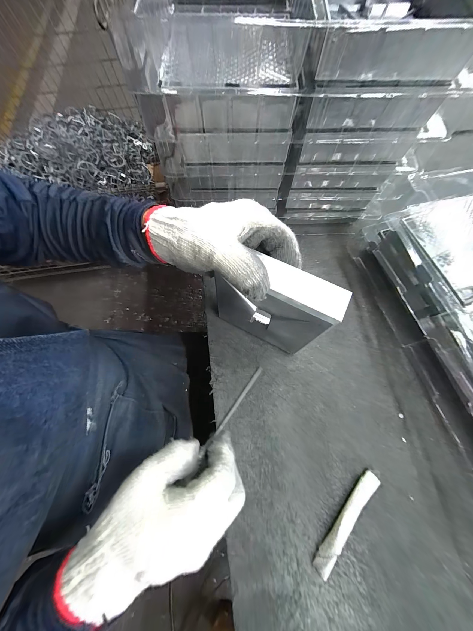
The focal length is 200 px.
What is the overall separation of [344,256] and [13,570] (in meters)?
0.507

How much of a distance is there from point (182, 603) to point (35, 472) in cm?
130.5

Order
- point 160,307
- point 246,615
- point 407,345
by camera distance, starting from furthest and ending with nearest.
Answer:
point 160,307, point 407,345, point 246,615

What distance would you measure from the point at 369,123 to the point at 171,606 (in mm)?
1649

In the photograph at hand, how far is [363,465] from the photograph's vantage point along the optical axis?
256mm

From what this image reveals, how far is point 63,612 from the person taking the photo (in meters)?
0.151

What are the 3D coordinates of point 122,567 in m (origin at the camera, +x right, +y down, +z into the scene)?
(-0.089, 0.195, 0.157)

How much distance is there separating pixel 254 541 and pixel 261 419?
13.0cm

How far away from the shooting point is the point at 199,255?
0.179m

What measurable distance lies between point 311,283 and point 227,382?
0.594 ft

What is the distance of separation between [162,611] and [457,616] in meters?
1.311

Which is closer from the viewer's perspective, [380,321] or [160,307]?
[380,321]

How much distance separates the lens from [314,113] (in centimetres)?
21.9

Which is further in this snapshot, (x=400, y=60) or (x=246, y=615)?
(x=246, y=615)

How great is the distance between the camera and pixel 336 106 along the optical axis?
0.213 meters

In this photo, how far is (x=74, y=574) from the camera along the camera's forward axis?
0.158 metres

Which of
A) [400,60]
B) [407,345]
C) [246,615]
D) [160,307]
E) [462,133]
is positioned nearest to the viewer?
[400,60]

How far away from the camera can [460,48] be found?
17.1 centimetres

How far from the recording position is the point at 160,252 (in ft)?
0.724

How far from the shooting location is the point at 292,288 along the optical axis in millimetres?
190

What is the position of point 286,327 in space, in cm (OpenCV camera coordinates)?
(5.7, 1.4, 23.1)

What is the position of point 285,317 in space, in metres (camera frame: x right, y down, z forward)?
(0.053, 0.002, 0.218)

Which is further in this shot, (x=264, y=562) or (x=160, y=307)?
(x=160, y=307)
